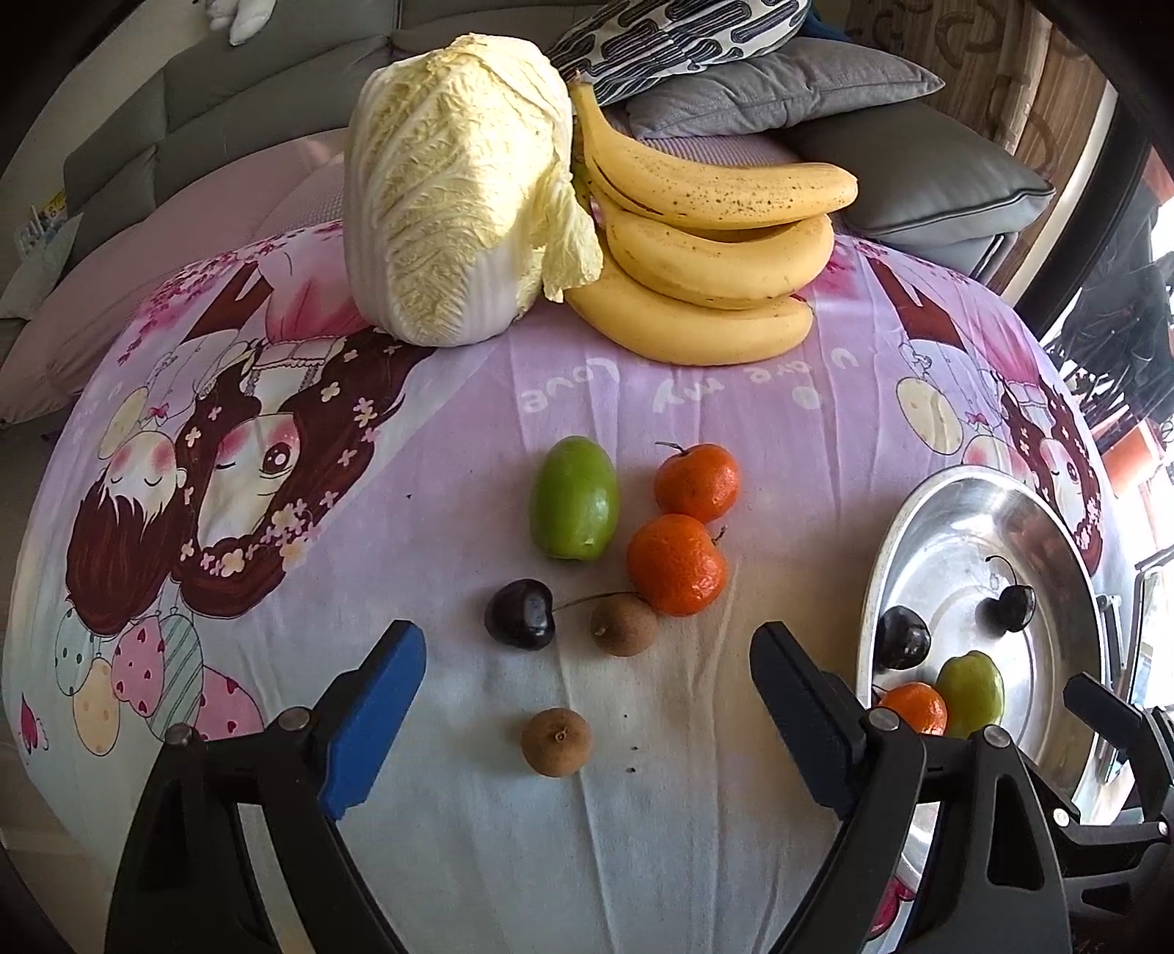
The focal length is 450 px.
Q1. After mirroring the image left-to-right, which would appear higher, the green fruit at (577, 488) or the cabbage? Return JSON.
A1. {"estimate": "the cabbage"}

Q2. If you index the photo as a matrix with rows counted from the top, does the brown longan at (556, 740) sit in an earlier row than the green fruit at (577, 488)? Return JSON.
A2. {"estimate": "no"}

